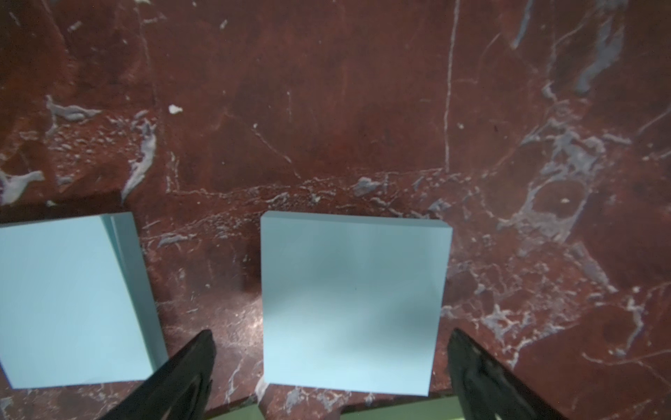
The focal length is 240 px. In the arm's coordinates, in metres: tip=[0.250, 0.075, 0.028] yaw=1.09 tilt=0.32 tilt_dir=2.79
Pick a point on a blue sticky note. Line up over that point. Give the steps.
Blue sticky note: at (354, 298)
Spot straight below the gripper: (332, 327)
Gap right in the picture ≈ 0.010 m
Gap up in the picture ≈ 0.014 m
Picture right, in the arm's axes = (cos(yaw), sin(yaw)) = (cos(1.09), sin(1.09)) = (0.462, 0.887)
Picture up, in the arm's axes = (-sin(yaw), cos(yaw)) = (-0.887, 0.462)
Move = gap right · picture right + gap up · picture up = 0.010 · (0.462, 0.887) + 0.014 · (-0.887, 0.462) = (-0.008, 0.015) m
New position = tip + move = (0.250, 0.075) + (-0.008, 0.015) = (0.242, 0.090) m
Distance to move = √((-0.008)² + 0.015²) = 0.017 m
Lined up already (within 0.02 m)? 0.017 < 0.02, so yes
